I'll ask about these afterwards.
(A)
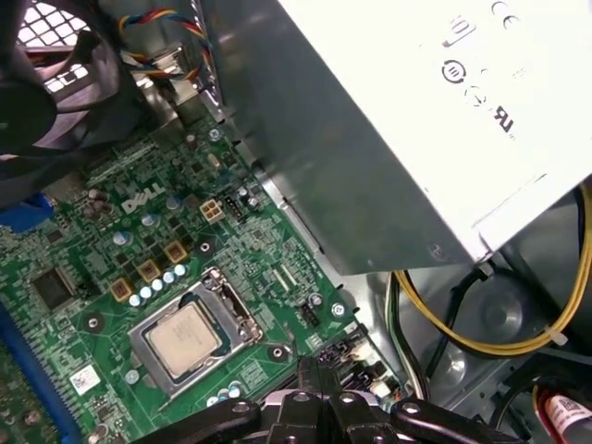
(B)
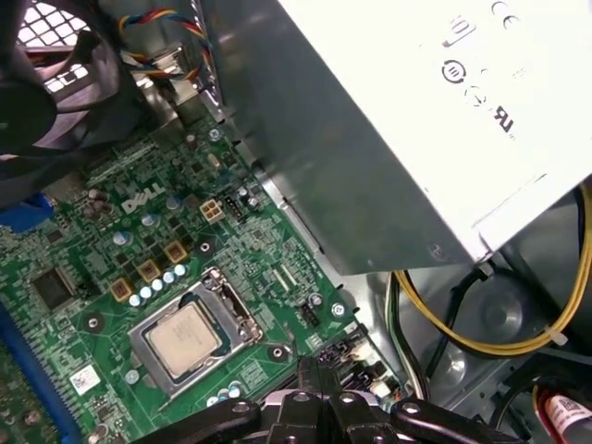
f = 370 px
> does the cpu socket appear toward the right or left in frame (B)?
left
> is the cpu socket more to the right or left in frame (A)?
left
